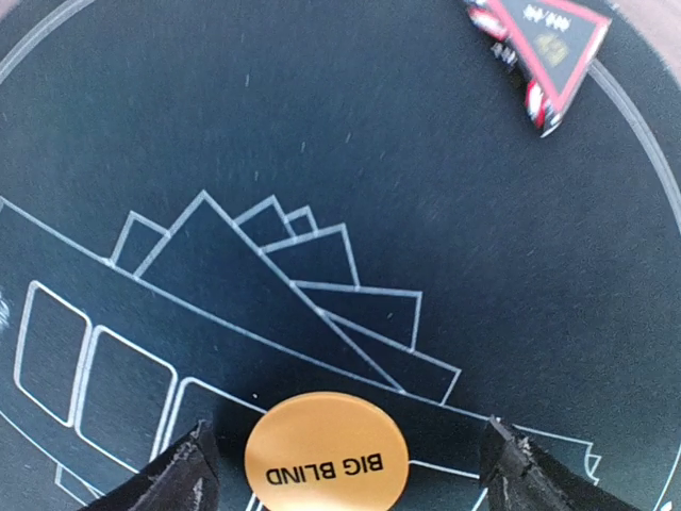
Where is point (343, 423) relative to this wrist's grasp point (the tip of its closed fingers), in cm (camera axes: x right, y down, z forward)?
(-0.2, -0.7, 0.1)

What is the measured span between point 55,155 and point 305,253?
0.103 meters

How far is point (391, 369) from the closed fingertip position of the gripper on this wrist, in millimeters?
25

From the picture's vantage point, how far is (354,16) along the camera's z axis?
0.106 m

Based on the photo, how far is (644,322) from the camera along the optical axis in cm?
10.1

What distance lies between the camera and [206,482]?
81mm

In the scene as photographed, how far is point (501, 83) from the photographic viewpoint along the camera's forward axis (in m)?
0.105

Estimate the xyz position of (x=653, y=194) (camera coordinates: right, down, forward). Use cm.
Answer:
(12.1, -2.3, 10.5)

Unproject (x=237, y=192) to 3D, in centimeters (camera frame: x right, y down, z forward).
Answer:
(-3.1, -1.8, 10.1)

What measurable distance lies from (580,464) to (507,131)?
12.2 cm

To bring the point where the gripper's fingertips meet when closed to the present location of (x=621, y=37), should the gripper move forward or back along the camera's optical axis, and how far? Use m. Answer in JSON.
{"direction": "forward", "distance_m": 0.017}

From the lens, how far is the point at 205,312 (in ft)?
0.323

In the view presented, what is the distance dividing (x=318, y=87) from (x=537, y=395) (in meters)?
0.120

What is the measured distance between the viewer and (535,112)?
0.336 ft

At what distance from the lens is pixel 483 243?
10.2 cm

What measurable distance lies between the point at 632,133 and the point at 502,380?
108 mm

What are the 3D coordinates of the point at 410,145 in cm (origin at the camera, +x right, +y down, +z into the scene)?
(1.9, -3.2, 10.3)

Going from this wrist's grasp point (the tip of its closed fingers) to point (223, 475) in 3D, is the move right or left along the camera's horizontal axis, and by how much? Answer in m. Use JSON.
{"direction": "left", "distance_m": 0.040}

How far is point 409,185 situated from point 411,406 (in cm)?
6.4

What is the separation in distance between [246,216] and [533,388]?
10.3cm

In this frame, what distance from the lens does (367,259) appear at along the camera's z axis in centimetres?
10.1

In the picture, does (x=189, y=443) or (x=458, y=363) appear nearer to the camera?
(x=189, y=443)

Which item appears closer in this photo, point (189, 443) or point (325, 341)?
point (189, 443)

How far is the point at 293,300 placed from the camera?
0.326ft

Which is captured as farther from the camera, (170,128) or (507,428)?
(170,128)
